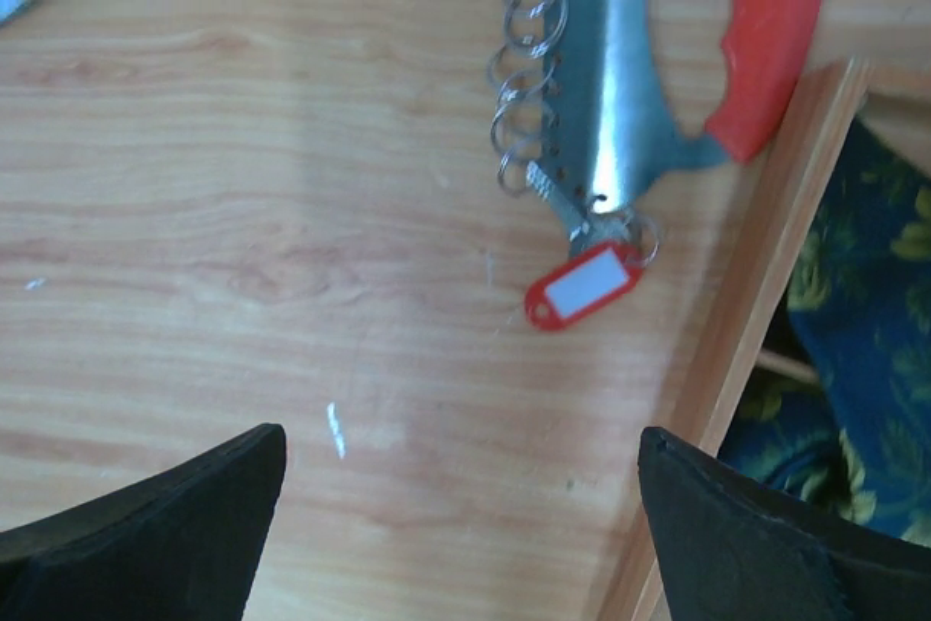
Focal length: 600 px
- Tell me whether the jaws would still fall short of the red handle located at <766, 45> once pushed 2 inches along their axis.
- Yes.
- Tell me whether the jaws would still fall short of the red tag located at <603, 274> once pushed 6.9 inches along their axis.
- No.
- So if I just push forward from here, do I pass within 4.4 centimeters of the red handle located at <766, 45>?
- No.
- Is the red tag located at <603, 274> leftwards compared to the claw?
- No.
